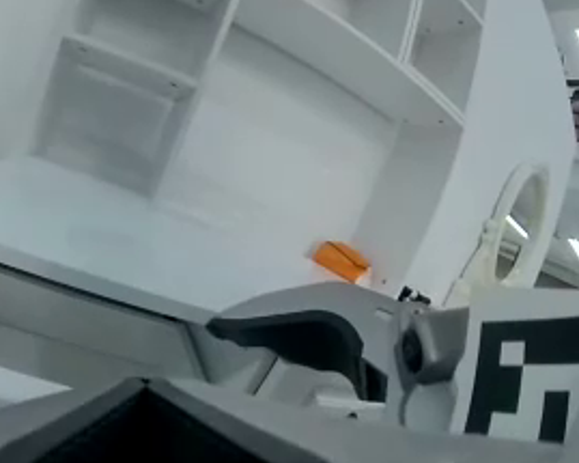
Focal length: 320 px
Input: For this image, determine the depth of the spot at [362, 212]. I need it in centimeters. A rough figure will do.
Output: 113 centimeters.
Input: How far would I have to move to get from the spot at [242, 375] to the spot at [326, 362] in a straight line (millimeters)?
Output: 169 millimeters.
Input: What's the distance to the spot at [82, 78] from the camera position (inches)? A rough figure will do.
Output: 24 inches.
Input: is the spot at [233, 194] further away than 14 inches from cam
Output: Yes.
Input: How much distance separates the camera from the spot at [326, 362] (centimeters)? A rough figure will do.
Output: 21 centimeters.
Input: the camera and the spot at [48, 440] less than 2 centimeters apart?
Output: No.
